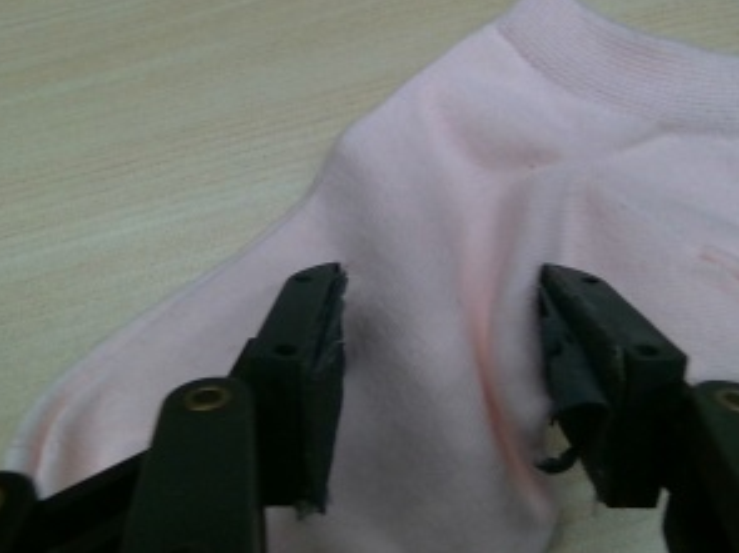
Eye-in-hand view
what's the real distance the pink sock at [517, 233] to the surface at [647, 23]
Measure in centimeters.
8.2 centimeters
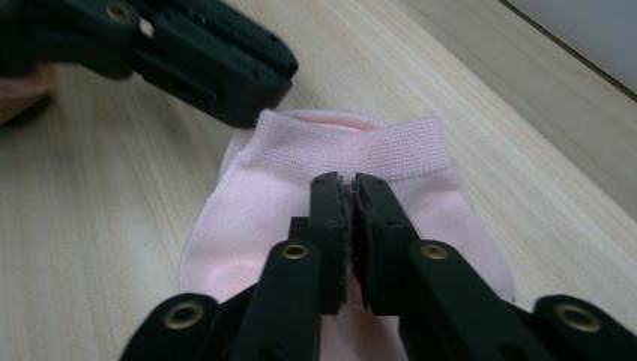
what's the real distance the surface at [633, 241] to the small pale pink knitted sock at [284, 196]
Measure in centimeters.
11.9 centimeters
